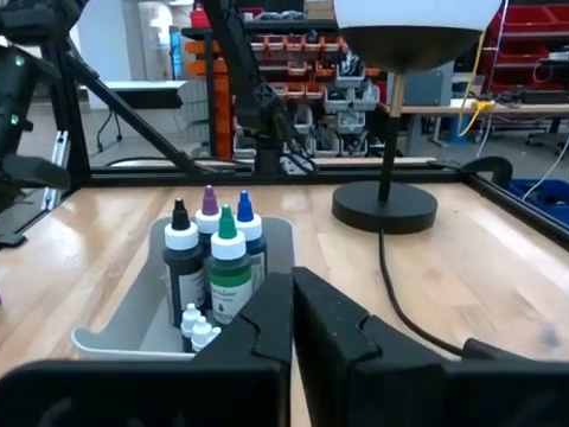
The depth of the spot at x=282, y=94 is 2.2 meters.
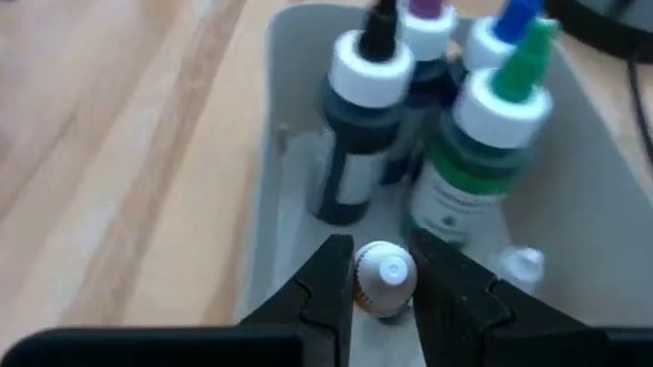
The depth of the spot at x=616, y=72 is 0.3 meters.
